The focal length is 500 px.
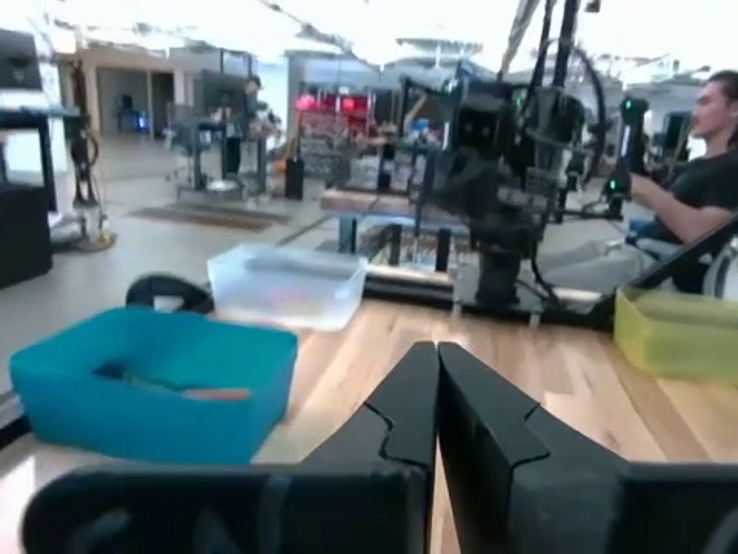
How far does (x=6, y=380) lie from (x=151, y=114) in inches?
142.54

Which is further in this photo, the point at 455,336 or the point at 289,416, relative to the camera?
the point at 455,336

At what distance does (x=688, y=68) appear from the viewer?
137.23 inches

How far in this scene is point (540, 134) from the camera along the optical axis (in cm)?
47.9

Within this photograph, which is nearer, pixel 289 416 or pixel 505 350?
pixel 289 416

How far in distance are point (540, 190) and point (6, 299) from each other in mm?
3216

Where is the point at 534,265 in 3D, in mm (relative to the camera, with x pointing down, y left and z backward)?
(-17, -238, -705)

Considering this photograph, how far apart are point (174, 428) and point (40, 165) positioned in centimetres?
429.2

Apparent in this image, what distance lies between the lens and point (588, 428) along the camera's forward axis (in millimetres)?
442

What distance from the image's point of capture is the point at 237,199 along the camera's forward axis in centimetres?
542.7

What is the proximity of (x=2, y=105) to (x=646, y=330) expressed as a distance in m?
4.300

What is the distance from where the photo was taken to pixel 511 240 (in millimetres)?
670

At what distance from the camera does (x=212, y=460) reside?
0.353 metres

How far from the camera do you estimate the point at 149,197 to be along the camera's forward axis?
5.252 m

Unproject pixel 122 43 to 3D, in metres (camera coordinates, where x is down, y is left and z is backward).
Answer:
(-2.162, 2.284, -4.745)

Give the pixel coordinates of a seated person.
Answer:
[703, 170]

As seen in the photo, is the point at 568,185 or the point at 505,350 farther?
the point at 505,350

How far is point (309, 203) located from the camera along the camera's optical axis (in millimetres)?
5236
